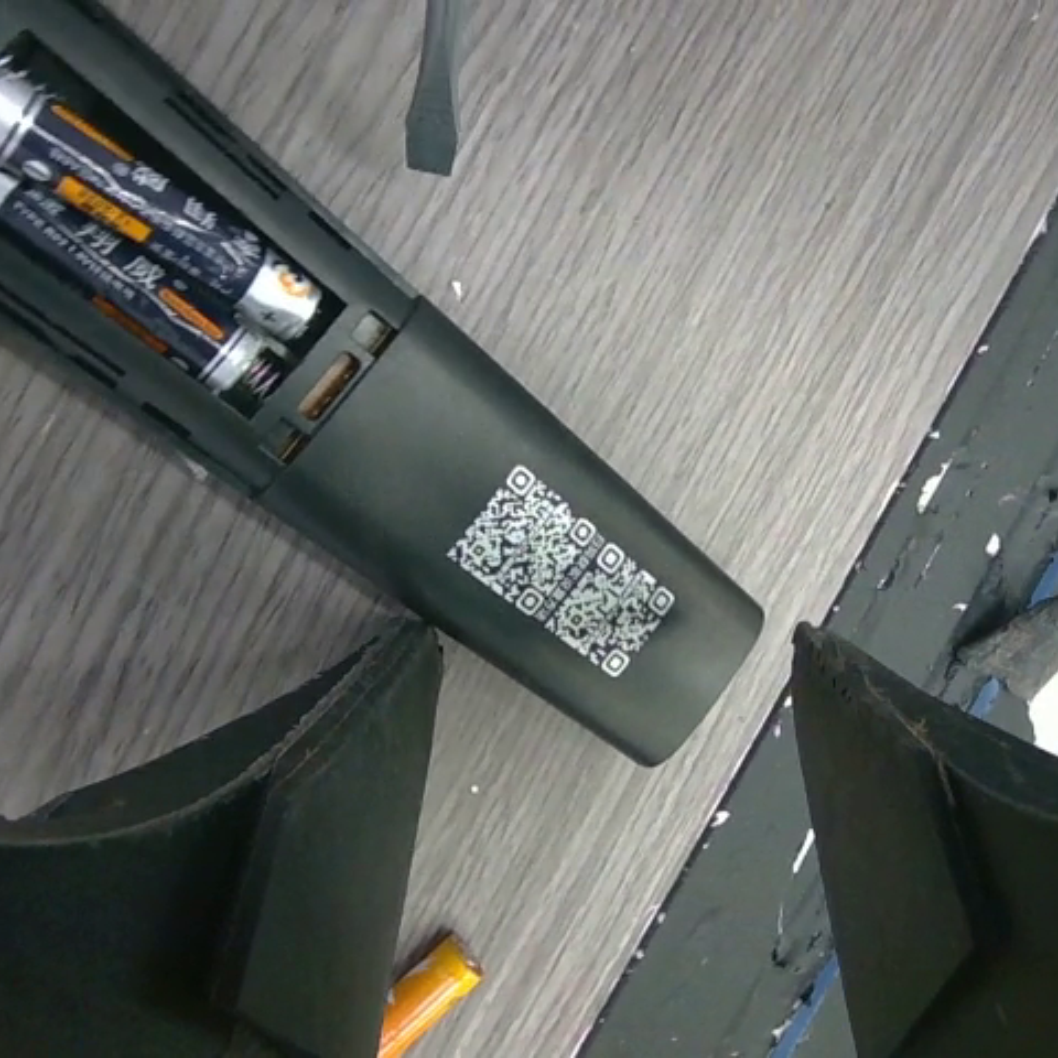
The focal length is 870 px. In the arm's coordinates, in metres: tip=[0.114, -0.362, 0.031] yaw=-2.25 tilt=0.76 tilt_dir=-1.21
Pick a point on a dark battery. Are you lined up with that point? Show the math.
Dark battery: pixel (25, 131)
Going straight down, the gripper lands at: (613, 639)
Gap right in the image ~ -0.075 m
Gap up in the image ~ 0.076 m
Image right, in the arm's axes = (cos(yaw), sin(yaw)) = (cos(-2.25), sin(-2.25)) = (-0.628, -0.778)
Image up, in the arm's axes = (-sin(yaw), cos(yaw)) = (0.778, -0.628)
Move = gap right * image right + gap up * image up = -0.075 * (-0.628, -0.778) + 0.076 * (0.778, -0.628) = (0.106, 0.011) m
New position = tip + move = (0.114, -0.362) + (0.106, 0.011) = (0.220, -0.351) m
Length of the move = sqrt(0.106**2 + 0.011**2) = 0.107 m
Lined up (within 0.02 m)? 0.107 >= 0.02, so no
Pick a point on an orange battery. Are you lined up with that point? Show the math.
Orange battery: pixel (446, 975)
Going straight down, the gripper lands at: (613, 639)
Gap right in the image ~ -0.029 m
Gap up in the image ~ -0.068 m
Image right, in the arm's axes = (cos(yaw), sin(yaw)) = (cos(-2.25), sin(-2.25)) = (-0.628, -0.778)
Image up, in the arm's axes = (-sin(yaw), cos(yaw)) = (0.778, -0.628)
Move = gap right * image right + gap up * image up = -0.029 * (-0.628, -0.778) + (-0.068) * (0.778, -0.628) = (-0.035, 0.065) m
New position = tip + move = (0.114, -0.362) + (-0.035, 0.065) = (0.079, -0.297) m
Length of the move = sqrt((-0.035)**2 + 0.065**2) = 0.074 m
Lined up (within 0.02 m)? 0.074 >= 0.02, so no
